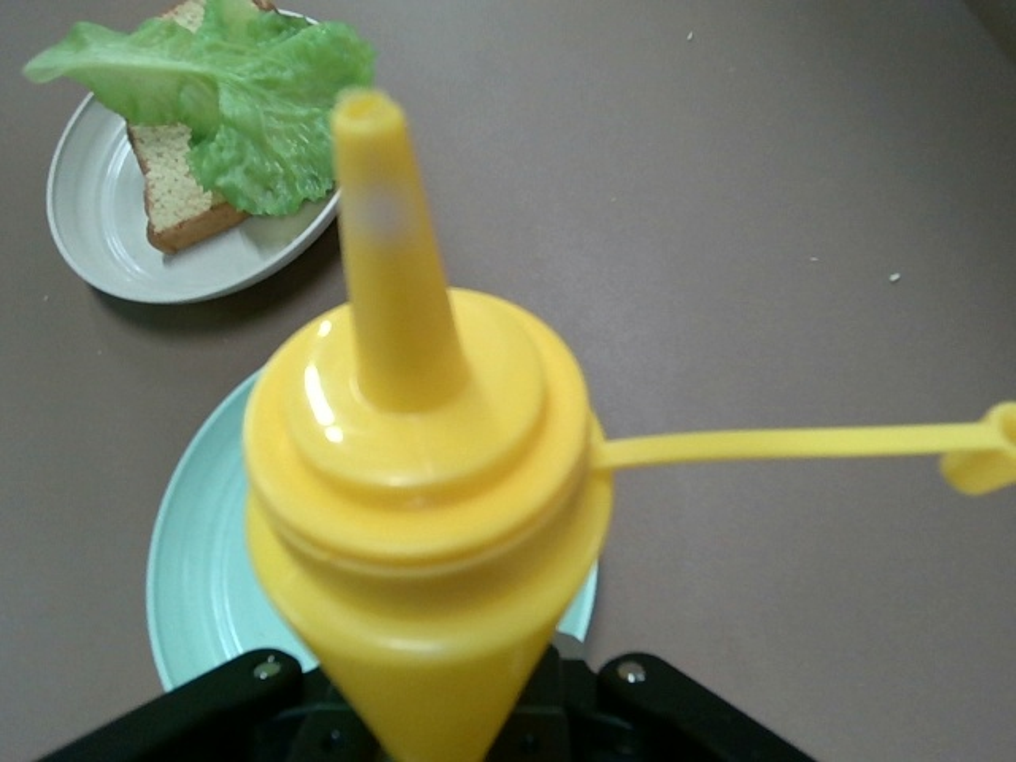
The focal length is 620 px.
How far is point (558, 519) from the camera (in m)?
0.073
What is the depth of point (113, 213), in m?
0.370
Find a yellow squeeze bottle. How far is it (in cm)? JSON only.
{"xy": [429, 504], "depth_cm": 6.5}
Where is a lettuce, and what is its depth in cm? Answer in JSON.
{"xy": [251, 80], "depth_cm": 31.9}
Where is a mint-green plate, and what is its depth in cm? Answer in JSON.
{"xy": [210, 610], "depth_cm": 27.4}
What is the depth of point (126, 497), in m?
0.314
